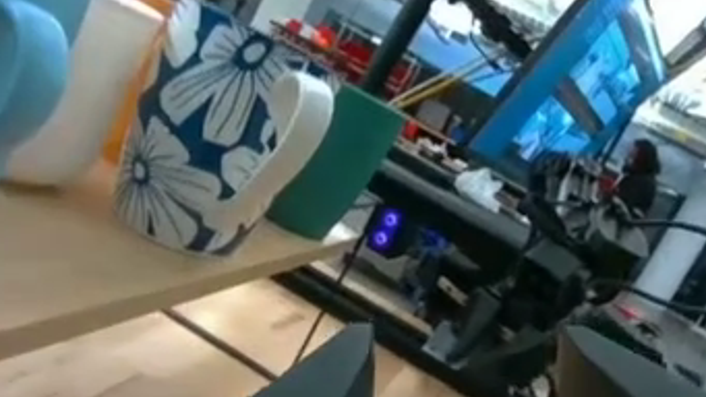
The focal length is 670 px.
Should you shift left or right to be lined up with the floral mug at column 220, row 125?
Left.
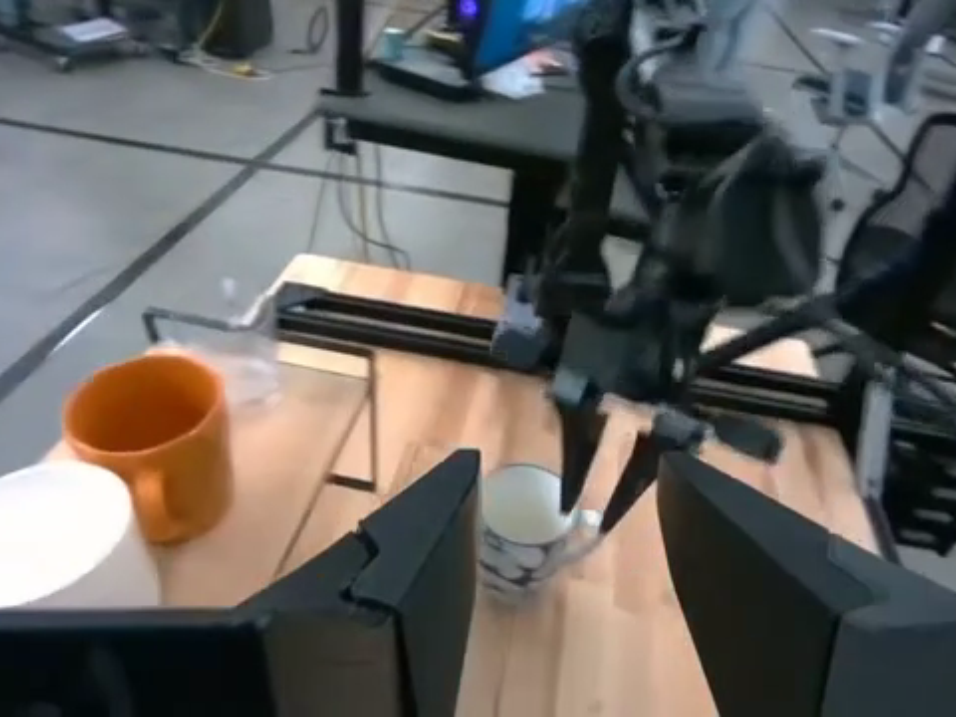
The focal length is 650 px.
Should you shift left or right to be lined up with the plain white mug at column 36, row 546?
Left.
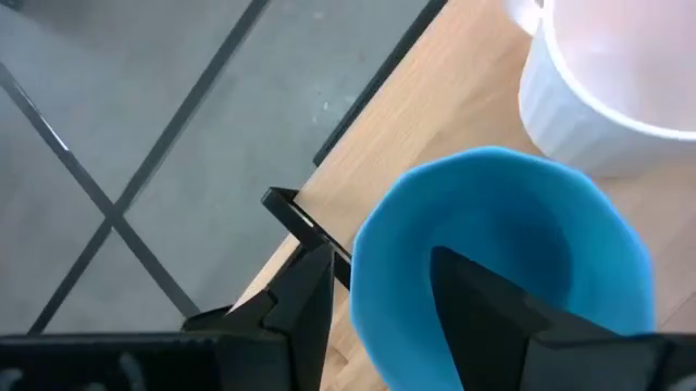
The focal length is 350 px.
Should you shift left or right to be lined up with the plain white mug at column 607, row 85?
Right.
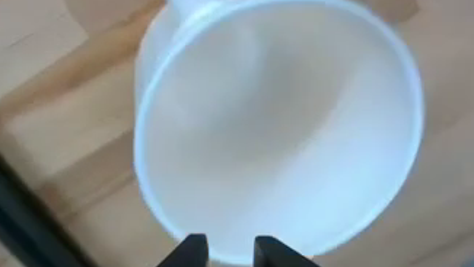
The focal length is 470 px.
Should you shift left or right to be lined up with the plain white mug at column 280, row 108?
Right.
